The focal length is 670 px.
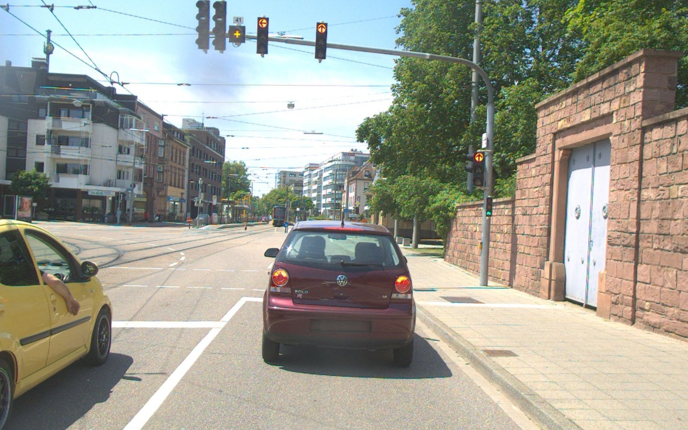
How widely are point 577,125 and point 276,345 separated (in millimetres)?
8236

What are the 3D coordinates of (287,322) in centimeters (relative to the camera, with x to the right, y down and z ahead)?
(-55, 101, 664)

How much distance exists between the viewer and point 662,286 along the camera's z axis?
9258mm

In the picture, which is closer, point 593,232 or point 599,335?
point 599,335

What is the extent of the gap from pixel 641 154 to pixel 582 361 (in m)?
4.16

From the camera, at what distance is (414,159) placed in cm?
3120

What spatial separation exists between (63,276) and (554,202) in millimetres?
10175

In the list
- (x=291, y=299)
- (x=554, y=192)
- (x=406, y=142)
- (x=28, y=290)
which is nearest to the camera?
(x=28, y=290)

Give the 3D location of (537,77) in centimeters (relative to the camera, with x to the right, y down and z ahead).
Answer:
(748, -507, 2616)

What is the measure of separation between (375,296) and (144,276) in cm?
1033

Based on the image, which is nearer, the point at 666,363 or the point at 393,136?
the point at 666,363

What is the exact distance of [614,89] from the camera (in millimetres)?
10981

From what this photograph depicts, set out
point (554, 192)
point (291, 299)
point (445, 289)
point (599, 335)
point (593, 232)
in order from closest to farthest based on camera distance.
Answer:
point (291, 299)
point (599, 335)
point (593, 232)
point (554, 192)
point (445, 289)

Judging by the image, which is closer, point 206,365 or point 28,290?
point 28,290

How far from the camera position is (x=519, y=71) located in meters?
25.3

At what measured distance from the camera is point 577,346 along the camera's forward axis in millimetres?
7844

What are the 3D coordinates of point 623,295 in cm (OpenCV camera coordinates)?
(426, 117, 1029)

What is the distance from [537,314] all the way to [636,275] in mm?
1644

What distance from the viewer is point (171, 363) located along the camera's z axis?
6.80m

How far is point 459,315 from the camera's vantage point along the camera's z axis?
10546 mm

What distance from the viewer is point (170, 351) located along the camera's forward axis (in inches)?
291

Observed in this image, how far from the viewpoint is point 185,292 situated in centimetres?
1303

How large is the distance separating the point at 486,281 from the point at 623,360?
9.55 m
